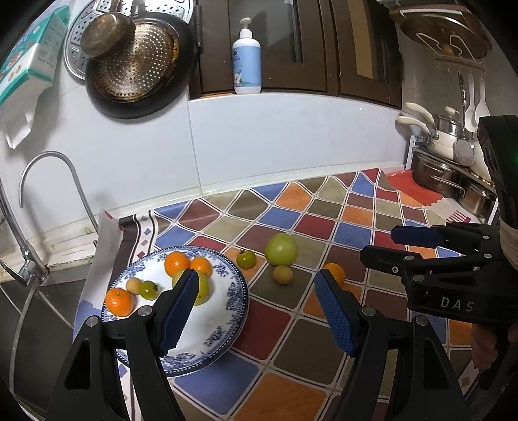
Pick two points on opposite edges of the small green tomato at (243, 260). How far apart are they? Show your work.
Physical size ~ 3.1 cm
Edges: (236, 260), (256, 260)
Apparent size = 256 - 236 = 20 px
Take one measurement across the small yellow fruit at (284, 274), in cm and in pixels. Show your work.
Physical size ~ 2.8 cm
Edges: (272, 274), (293, 274)
Apparent size = 293 - 272 = 21 px
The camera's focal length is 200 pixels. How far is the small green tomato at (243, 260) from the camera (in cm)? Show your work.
Distance from the camera = focal length * physical size / apparent size = 200 * 3.1 / 20 = 31.0 cm
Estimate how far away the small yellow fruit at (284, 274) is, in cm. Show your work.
Distance from the camera = focal length * physical size / apparent size = 200 * 2.8 / 21 = 26.7 cm
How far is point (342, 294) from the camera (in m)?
0.087
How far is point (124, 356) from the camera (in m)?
0.153
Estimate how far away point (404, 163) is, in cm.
59.7
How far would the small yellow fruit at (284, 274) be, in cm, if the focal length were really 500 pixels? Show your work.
Distance from the camera = focal length * physical size / apparent size = 500 * 2.8 / 21 = 66.7 cm
